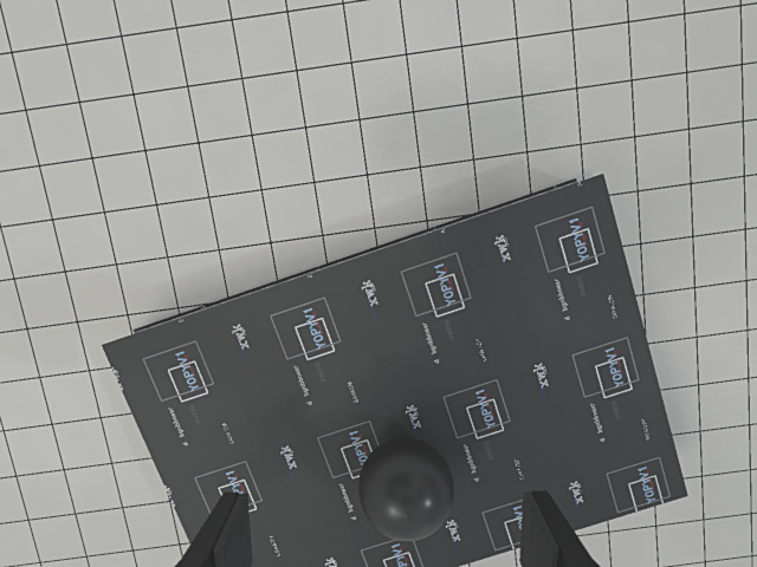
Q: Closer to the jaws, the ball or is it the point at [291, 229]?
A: the ball
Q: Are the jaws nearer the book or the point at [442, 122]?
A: the book
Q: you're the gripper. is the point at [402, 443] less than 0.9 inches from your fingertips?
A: no
